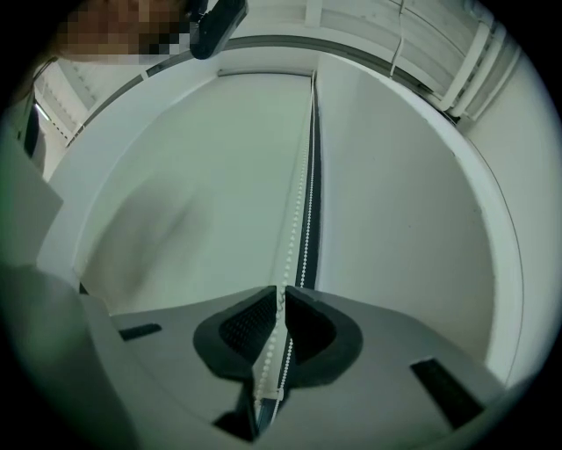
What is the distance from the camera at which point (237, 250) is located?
0.688 feet

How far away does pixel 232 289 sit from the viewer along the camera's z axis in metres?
0.185

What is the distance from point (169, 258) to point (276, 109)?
0.546 m

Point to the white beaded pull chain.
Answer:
(293, 229)

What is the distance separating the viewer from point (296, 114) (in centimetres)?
38.2

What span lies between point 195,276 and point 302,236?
0.635 feet

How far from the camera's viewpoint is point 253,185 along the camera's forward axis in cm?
25.8

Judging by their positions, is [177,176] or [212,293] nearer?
[212,293]

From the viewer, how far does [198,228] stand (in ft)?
0.715

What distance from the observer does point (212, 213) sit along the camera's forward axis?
0.757 feet

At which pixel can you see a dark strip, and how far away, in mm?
(313, 159), 304 mm

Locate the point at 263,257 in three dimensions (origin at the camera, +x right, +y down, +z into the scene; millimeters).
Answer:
(-28, 54, 209)

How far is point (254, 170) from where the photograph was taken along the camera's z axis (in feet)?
0.897

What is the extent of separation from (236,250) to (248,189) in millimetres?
120

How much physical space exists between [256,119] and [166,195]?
0.346 metres

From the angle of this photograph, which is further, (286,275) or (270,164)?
(270,164)

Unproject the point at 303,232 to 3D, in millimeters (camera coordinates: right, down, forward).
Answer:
(39, 16, 231)

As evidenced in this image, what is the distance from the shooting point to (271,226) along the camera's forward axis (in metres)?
0.229
